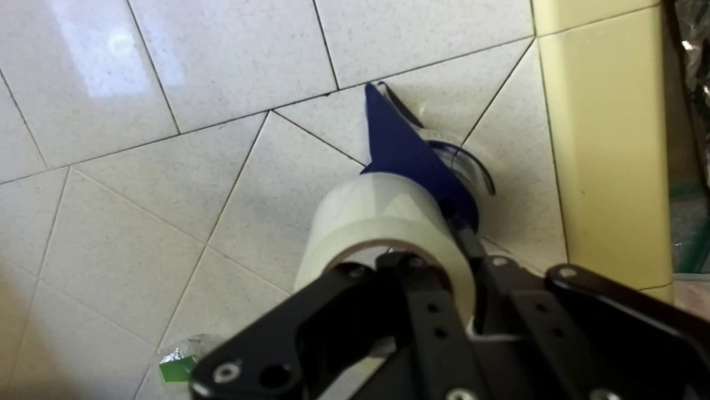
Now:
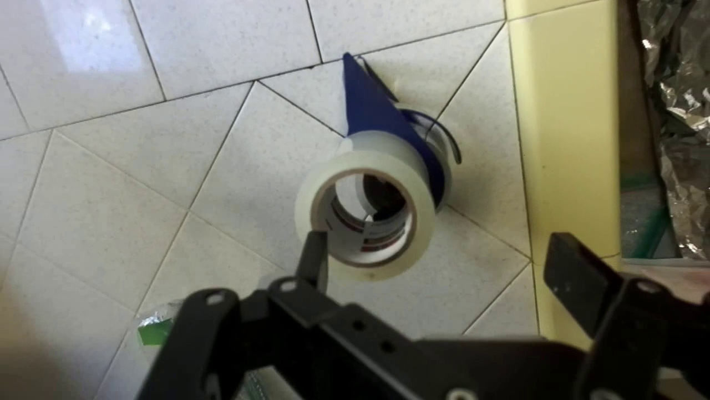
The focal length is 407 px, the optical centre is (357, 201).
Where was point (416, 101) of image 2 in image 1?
[440, 126]
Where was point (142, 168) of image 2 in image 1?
[158, 202]
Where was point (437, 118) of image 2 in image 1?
[463, 143]
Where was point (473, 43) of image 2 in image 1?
[500, 61]
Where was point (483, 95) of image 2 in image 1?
[513, 116]
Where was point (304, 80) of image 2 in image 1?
[321, 108]
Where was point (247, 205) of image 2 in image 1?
[265, 237]
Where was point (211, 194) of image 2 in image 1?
[228, 227]
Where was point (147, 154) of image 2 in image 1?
[163, 188]
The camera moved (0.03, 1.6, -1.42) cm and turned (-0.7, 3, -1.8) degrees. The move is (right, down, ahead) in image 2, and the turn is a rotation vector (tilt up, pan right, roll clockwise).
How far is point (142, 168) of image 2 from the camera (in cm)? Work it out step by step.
In image 1: (158, 202)
Lens distortion: small
With the camera's turn undone = (158, 202) rotated by (0.7, -3, 1.8) degrees = (131, 190)
Disparity in y = 190 - 168 = 22 px
Pixels from centre = 190 - 201 = -11 px
Depth = (focal length * move down - pixels from centre * move ahead) / disparity = (407 * 1.6 - (-11) * (-1.42)) / 22 = (651.2 - 15.62) / 22 = 635.58 / 22 = 28.9 cm
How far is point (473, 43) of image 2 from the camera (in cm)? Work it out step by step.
In image 1: (500, 61)
Lens distortion: small
With the camera's turn undone = (500, 61) rotated by (0.7, -3, 1.8) degrees = (481, 62)
Disparity in y = 62 - 43 = 19 px
Pixels from centre = 62 - 201 = -139 px
Depth = (focal length * move down - pixels from centre * move ahead) / disparity = (407 * 1.6 - (-139) * (-1.42)) / 19 = (651.2 - 197.38) / 19 = 453.82 / 19 = 23.9 cm
